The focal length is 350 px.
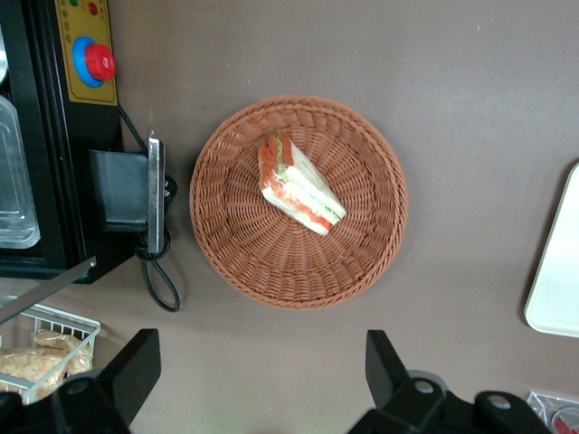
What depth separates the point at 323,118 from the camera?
0.449 m

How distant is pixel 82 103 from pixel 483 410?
496mm

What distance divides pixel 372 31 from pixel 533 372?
1.883 feet

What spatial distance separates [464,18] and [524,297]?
405 mm

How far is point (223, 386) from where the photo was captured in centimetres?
63.5

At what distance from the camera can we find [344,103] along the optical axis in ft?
1.574

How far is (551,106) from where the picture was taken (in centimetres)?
45.4

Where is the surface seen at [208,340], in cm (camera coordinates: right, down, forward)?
(-14.5, 20.7, 61.0)

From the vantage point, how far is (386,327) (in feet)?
1.857

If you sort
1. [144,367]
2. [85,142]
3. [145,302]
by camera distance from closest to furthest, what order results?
[144,367] → [85,142] → [145,302]

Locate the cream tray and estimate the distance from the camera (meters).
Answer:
[561, 271], 0.506 meters

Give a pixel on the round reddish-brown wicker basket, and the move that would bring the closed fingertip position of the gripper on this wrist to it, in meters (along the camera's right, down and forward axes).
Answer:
[236,243], offset (-0.073, -0.019, 0.374)

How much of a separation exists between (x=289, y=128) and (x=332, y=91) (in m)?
0.077

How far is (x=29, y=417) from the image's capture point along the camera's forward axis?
0.098 metres

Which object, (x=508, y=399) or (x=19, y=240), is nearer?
(x=508, y=399)

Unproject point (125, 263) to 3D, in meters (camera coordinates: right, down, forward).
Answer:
(-0.280, 0.070, 0.588)

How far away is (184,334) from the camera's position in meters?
0.613

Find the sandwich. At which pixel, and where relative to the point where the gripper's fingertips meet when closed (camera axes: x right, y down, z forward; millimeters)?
(298, 186), offset (20, -91, 229)

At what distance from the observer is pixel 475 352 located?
1.839 feet

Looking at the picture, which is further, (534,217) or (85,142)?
(534,217)
